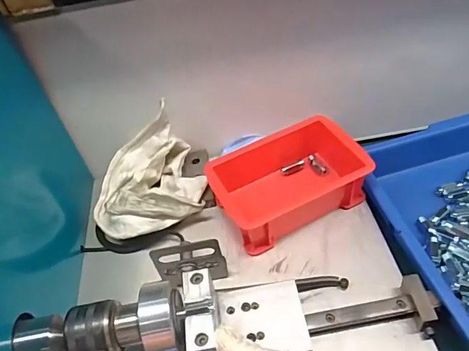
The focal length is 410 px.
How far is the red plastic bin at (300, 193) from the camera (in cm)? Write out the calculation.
Opposite edges: (226, 214), (361, 146)
Physical span: about 15.7 cm
Apparent span = sqrt((361 - 226)^2 + (214 - 146)^2) = 151 px
Depth = focal length * physical span / apparent span = 410 * 15.7 / 151 = 42.6 cm
